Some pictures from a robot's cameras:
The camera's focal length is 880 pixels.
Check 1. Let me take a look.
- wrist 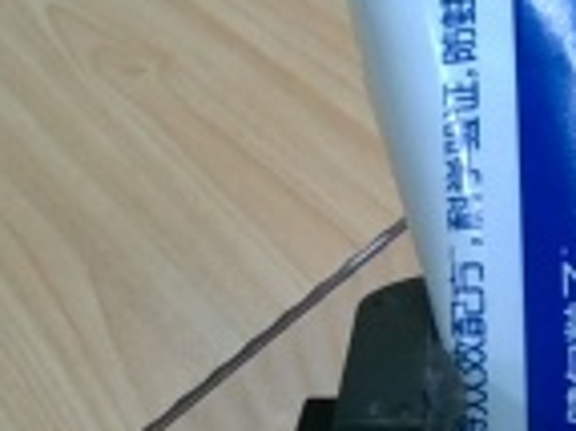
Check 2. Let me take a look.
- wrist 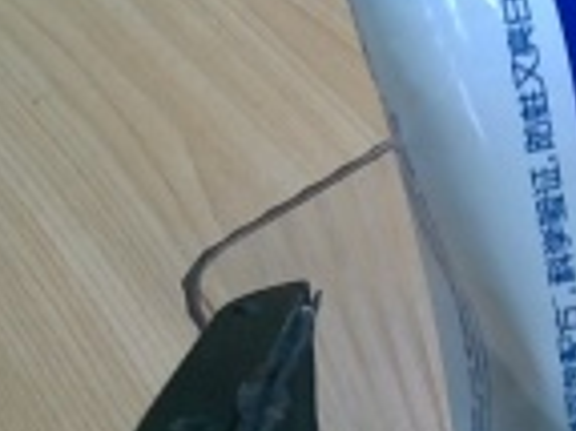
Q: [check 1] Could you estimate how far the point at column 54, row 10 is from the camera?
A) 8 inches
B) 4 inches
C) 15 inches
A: C
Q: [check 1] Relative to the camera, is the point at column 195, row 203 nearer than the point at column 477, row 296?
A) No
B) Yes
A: A
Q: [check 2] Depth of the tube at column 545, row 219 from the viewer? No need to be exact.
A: 4 inches
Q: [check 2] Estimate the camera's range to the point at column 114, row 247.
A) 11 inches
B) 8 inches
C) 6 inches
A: A
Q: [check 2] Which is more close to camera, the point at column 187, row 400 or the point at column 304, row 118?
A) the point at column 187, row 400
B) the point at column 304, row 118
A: A
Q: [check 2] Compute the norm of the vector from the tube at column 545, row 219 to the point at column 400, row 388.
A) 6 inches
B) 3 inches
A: B
